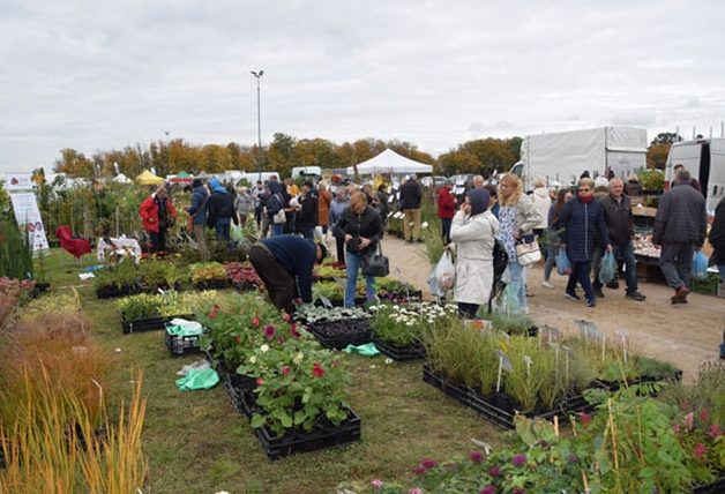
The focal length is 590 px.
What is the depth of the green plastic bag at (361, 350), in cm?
602.3
